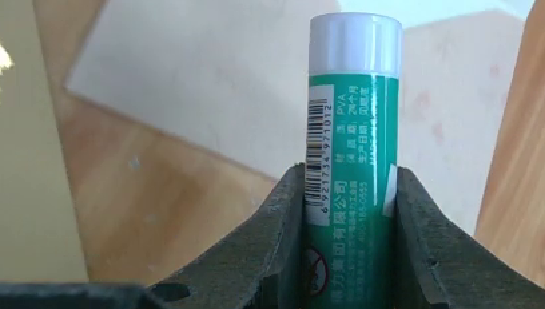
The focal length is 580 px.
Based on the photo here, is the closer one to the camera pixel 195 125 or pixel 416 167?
pixel 195 125

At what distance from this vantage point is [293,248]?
10.1cm

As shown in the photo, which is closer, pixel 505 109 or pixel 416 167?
pixel 416 167

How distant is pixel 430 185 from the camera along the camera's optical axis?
8.79 inches

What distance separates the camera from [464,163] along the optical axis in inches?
9.10

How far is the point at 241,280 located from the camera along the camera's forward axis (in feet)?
0.269

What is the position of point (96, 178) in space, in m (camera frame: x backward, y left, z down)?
(-0.170, 0.048, 0.006)

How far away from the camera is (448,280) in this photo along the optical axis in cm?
7.9

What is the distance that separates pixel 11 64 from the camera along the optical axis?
0.160 m

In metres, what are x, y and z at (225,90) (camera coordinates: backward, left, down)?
(-0.186, 0.014, -0.021)

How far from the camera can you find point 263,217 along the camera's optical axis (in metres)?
0.109

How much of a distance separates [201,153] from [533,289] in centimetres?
12.4

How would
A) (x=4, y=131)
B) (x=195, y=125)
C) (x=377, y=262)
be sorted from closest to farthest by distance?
(x=377, y=262) → (x=4, y=131) → (x=195, y=125)

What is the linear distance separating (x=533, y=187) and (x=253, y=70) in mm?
146

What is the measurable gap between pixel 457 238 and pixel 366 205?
2.1 cm

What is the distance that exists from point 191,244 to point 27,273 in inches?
1.73

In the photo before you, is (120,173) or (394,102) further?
(120,173)

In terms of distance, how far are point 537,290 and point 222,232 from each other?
0.403 ft

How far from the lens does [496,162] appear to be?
0.241 m

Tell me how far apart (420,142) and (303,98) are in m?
0.054

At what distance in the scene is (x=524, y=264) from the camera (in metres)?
0.247

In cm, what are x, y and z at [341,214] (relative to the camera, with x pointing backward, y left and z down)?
(-11.2, -1.4, 1.1)

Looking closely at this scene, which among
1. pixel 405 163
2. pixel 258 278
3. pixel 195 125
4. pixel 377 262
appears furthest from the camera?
pixel 405 163
